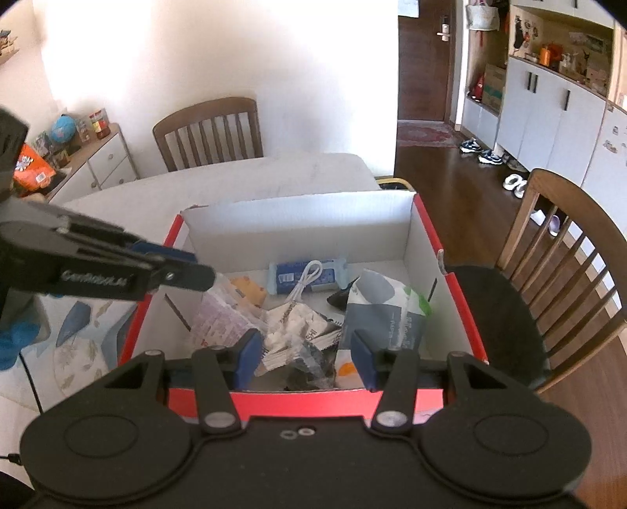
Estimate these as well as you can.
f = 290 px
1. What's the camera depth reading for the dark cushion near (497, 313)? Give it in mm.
641 mm
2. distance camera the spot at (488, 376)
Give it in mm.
69 mm
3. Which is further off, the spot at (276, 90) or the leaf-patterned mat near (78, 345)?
the spot at (276, 90)
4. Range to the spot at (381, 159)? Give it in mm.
1310 mm
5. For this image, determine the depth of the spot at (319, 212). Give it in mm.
326 mm
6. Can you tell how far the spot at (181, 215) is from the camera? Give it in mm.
320 mm
